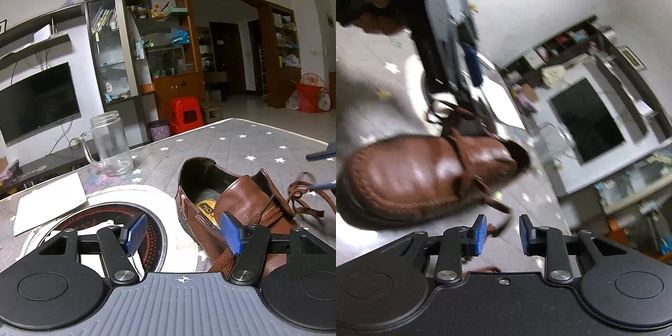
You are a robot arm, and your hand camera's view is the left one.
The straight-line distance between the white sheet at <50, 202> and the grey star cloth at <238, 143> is 0.48 m.
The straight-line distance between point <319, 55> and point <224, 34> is 2.25 m.
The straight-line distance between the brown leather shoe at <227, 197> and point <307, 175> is 0.25 m.
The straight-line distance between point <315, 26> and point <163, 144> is 4.05 m.
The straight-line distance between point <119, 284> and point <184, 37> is 2.77 m.
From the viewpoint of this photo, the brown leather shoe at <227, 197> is 0.18 m away.
